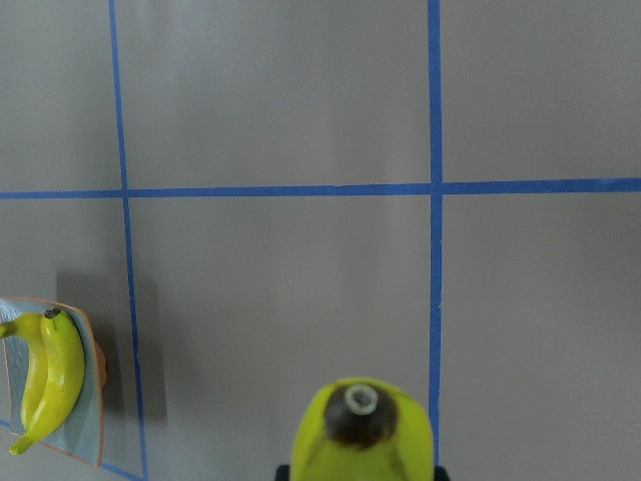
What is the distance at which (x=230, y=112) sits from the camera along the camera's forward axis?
498mm

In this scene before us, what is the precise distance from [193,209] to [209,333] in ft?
0.483

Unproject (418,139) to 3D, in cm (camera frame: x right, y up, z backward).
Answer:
(8.5, 8.7, -40.4)

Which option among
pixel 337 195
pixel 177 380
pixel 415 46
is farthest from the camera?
pixel 177 380

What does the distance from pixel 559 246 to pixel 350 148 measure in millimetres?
198

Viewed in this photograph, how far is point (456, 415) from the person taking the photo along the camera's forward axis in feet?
1.363

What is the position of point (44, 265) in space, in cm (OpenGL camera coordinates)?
(-41.8, -4.0, -69.8)

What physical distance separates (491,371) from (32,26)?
2.404 feet

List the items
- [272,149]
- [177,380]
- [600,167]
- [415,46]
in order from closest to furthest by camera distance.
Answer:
[600,167] → [415,46] → [272,149] → [177,380]

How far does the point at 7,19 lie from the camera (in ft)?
2.210

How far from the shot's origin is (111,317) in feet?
2.084

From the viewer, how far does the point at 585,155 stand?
345 millimetres

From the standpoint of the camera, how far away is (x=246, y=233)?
0.507 metres

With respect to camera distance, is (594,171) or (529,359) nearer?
(594,171)

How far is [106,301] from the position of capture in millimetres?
636

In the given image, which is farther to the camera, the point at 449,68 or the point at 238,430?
the point at 238,430

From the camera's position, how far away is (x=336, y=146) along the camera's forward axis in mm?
443

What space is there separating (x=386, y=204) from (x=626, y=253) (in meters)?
0.191

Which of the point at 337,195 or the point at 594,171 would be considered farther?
the point at 337,195

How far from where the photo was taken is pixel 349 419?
0.117 meters

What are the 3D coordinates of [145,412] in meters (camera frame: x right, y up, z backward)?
(-0.236, -0.234, -0.624)

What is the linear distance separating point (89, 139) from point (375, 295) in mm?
441

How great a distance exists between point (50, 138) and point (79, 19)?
0.169 meters
